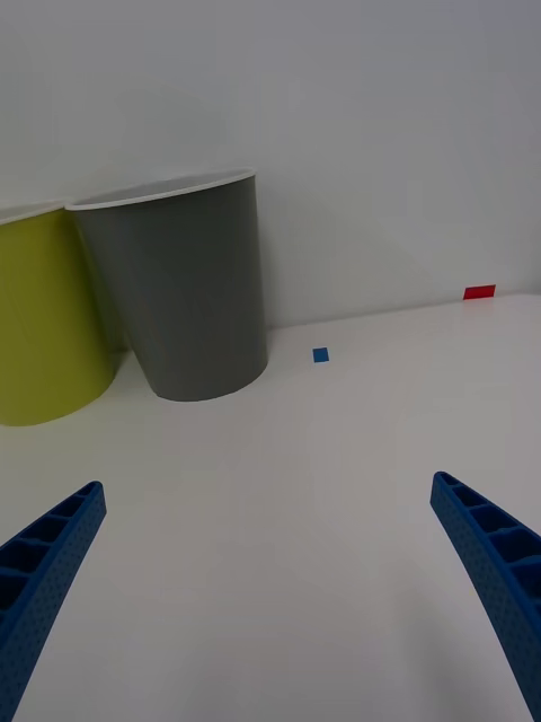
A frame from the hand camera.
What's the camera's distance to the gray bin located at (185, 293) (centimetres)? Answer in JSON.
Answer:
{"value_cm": 44.3}
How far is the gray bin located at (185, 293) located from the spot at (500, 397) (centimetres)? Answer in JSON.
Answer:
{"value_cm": 32.9}
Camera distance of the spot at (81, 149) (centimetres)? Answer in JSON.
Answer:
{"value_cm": 54.4}
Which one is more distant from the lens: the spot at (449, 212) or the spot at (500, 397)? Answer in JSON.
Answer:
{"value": "spot at (449, 212)"}
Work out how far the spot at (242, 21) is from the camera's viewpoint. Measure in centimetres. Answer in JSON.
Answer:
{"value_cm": 48.3}
